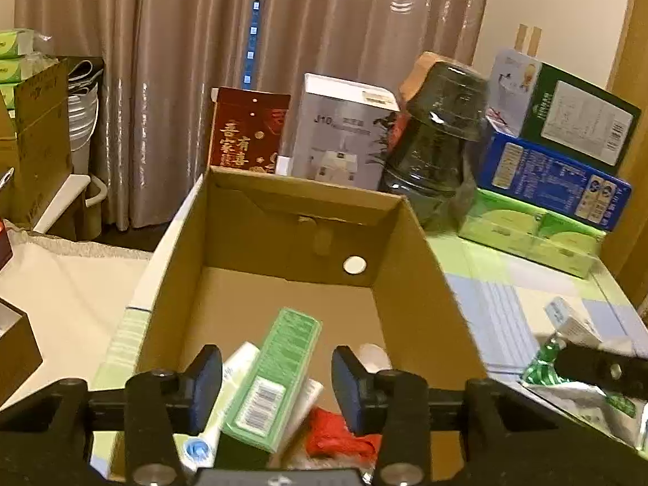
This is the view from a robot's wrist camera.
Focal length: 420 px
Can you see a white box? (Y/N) Y
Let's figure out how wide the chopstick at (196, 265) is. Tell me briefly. No chopstick in view, so I can't say.
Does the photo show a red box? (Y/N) Y
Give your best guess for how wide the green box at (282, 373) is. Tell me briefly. 3.2 cm or so.
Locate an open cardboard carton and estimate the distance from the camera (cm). (406, 254), 40.6 cm
